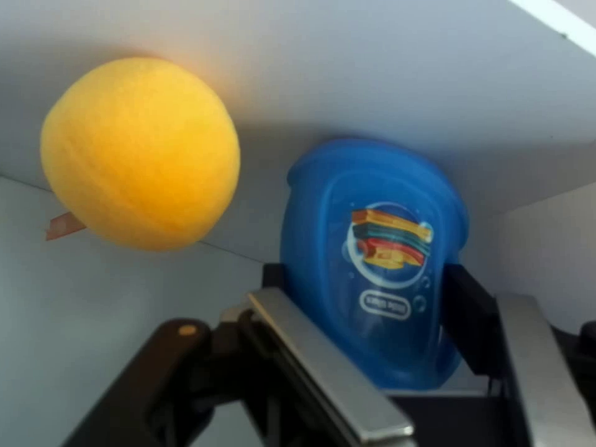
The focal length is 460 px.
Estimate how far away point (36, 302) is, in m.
0.289
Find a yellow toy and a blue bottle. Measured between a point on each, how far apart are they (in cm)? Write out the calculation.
Yellow toy: pixel (140, 154), depth ≈ 13.5 cm
Blue bottle: pixel (365, 186), depth ≈ 15.3 cm
Difference across the image ≈ 7.0 cm
Depth difference = 15.3 − 13.5 = 1.8 cm
Straight-line distance = √(difference across the image² + depth difference²) = √(7.0² + 1.8²) = 7.2 cm
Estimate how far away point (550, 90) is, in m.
0.134
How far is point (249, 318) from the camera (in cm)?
12.1
